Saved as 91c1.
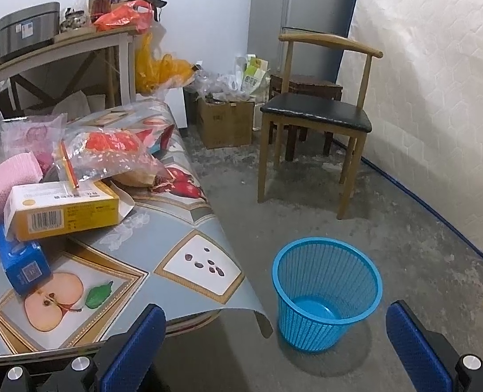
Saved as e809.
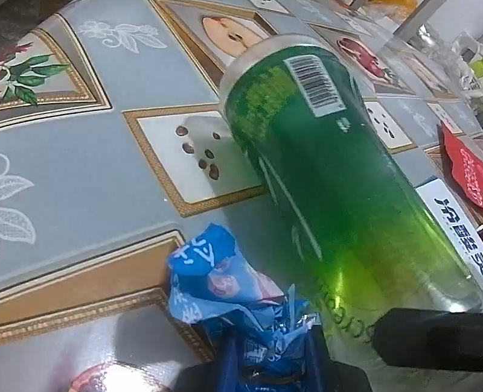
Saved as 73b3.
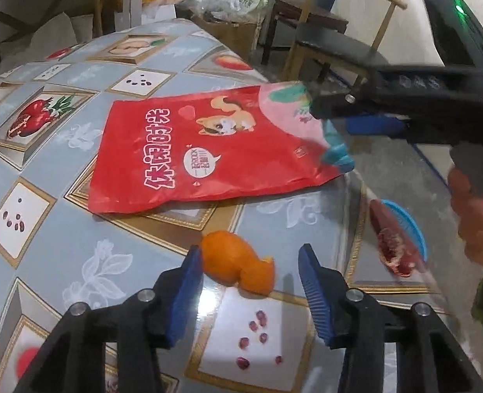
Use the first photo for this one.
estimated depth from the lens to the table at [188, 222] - 27.2 cm
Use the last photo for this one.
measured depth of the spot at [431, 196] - 92.0 cm
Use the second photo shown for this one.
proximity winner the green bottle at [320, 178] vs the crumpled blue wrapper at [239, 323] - the crumpled blue wrapper
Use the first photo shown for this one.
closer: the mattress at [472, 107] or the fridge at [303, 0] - the mattress
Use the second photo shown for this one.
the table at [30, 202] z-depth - 13.1 cm
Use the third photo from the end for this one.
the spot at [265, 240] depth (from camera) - 96.2 cm
